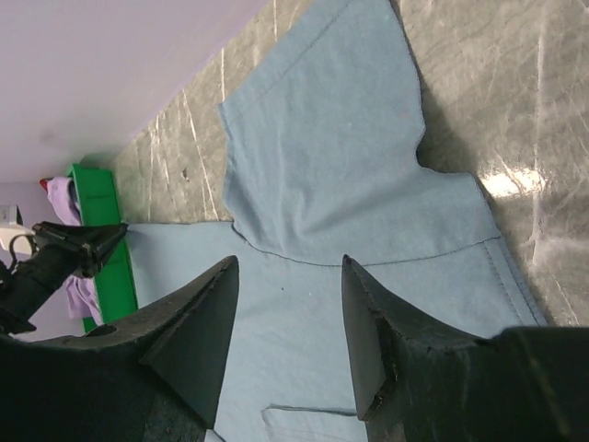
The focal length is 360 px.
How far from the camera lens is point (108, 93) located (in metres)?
0.383

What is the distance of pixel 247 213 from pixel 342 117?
138 mm

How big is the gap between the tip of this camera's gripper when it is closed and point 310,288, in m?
0.137

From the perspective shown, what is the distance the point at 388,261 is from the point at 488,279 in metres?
0.059

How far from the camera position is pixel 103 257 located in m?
0.570

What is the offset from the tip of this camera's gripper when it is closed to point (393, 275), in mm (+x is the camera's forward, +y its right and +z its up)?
(70, 61, -16)

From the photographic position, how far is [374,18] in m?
0.203

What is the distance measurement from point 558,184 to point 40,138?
583mm

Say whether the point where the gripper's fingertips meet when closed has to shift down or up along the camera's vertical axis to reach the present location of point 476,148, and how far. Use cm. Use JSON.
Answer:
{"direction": "up", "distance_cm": 5.2}

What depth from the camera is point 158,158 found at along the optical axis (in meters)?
0.476

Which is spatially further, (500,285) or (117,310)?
(117,310)

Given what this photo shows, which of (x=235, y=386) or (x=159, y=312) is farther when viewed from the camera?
(x=235, y=386)

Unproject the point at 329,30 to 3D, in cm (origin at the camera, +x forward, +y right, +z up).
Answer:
(22.9, 1.7, 12.0)

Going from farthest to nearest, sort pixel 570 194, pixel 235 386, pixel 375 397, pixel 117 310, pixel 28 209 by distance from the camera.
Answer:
pixel 28 209
pixel 117 310
pixel 235 386
pixel 570 194
pixel 375 397

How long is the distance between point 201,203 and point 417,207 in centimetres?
26.9

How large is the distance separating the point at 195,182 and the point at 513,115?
0.326m

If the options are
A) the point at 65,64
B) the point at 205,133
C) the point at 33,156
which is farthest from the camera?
the point at 33,156

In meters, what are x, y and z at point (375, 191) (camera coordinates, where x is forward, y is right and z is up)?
(0.221, 0.045, 0.017)

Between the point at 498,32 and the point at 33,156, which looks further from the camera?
the point at 33,156

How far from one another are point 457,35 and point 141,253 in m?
0.566

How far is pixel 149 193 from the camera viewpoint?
52.5 centimetres

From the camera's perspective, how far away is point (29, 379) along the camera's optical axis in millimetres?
41

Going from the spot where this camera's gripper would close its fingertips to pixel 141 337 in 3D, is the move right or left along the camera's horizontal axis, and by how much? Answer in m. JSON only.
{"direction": "left", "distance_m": 0.025}

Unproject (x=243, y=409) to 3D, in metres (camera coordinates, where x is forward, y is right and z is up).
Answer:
(0.400, -0.065, -0.212)

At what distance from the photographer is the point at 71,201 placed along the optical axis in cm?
66.6

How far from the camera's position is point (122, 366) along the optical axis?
5.5 centimetres

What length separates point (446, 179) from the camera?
7.28 inches
